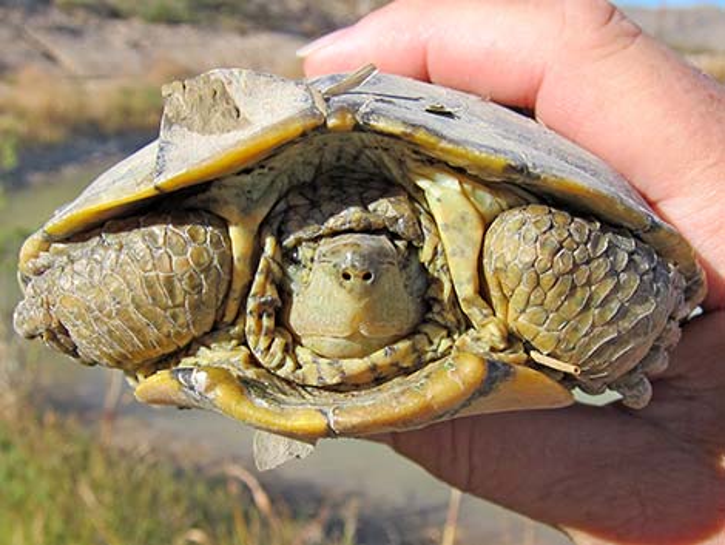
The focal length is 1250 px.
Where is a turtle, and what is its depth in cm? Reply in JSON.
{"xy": [357, 261], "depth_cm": 19.6}
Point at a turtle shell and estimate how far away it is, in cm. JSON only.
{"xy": [330, 110], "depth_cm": 19.2}
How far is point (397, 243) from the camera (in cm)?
20.8
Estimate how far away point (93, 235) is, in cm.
21.2
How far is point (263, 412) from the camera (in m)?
0.200
